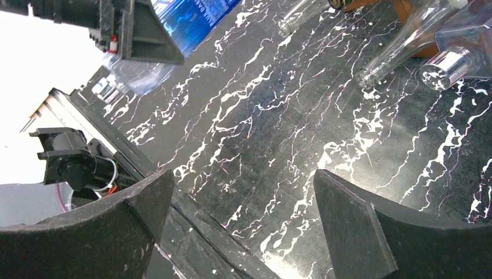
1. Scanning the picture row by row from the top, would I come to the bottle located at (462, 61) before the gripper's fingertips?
yes
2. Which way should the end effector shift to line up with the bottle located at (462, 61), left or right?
right
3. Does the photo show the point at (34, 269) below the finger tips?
yes
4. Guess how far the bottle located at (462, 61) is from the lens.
24.3 centimeters
